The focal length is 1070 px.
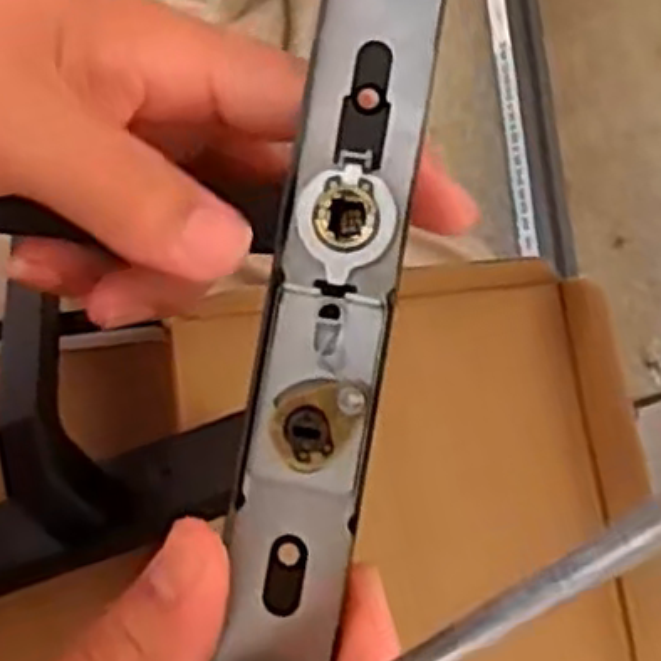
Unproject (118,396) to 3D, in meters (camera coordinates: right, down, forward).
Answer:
(-0.081, 0.024, 0.410)

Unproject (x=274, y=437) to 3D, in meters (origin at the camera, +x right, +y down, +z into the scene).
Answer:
(-0.014, 0.024, 0.258)

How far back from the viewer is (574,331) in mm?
383

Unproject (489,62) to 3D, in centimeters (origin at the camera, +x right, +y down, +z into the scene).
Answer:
(14.8, -25.0, 98.3)

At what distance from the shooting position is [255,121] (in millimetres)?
270

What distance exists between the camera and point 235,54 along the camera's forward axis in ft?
0.862

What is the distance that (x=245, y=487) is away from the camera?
0.852 ft

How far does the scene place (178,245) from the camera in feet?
0.808

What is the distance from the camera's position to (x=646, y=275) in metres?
0.978

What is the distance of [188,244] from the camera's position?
0.247 m

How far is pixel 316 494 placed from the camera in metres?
0.258

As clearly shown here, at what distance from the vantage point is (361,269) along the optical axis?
0.257 m
